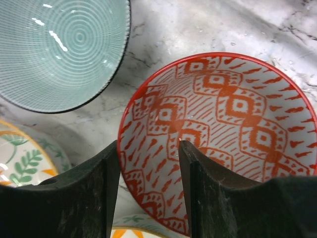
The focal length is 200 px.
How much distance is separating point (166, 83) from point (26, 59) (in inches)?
4.48

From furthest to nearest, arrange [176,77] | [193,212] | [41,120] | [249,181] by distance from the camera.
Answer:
[41,120]
[176,77]
[193,212]
[249,181]

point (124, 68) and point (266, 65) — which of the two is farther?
point (124, 68)

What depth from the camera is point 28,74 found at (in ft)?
0.478

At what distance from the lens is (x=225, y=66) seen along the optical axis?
11.0 centimetres

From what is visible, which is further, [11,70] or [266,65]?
[11,70]

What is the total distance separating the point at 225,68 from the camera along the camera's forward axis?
0.114 m

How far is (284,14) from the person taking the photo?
0.145 metres

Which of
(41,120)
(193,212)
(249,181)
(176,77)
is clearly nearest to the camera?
(249,181)

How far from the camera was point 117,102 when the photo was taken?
0.580 feet

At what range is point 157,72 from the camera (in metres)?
0.107

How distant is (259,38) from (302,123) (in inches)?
3.03

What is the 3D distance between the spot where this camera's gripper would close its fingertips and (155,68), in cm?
6.5

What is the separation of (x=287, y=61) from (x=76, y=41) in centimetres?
16.9

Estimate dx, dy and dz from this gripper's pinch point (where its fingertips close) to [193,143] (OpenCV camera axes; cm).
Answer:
(3.4, 0.0, 0.8)

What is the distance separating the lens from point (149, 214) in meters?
0.127

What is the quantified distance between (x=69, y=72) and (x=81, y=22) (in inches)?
1.60

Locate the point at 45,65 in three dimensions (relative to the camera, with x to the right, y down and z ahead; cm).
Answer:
(-9.2, -4.4, 15.6)

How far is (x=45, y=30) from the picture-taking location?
155mm

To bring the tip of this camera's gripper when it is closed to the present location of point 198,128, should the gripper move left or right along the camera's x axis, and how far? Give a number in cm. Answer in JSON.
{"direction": "right", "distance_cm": 3.8}

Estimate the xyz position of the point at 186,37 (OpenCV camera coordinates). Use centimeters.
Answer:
(2.2, -6.7, 15.8)

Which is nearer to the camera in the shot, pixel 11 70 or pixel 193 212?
pixel 193 212

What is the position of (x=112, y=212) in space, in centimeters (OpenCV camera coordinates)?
(-2.7, 5.4, 11.2)

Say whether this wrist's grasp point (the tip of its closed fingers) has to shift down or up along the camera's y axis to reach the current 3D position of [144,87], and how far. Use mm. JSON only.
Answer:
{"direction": "up", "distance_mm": 36}

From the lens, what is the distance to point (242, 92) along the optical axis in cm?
13.1

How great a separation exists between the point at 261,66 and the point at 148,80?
0.061 m

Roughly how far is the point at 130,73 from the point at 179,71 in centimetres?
6.9
